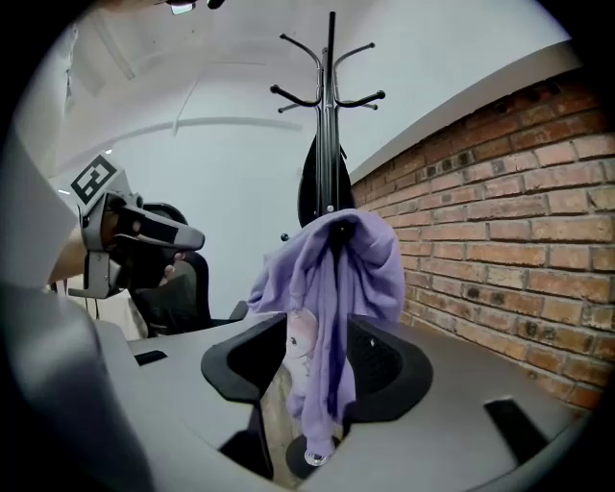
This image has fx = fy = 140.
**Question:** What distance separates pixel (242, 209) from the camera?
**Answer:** approx. 1.040 m

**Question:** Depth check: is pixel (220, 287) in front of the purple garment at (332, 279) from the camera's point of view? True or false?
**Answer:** false

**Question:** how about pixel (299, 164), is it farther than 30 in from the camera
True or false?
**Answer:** true

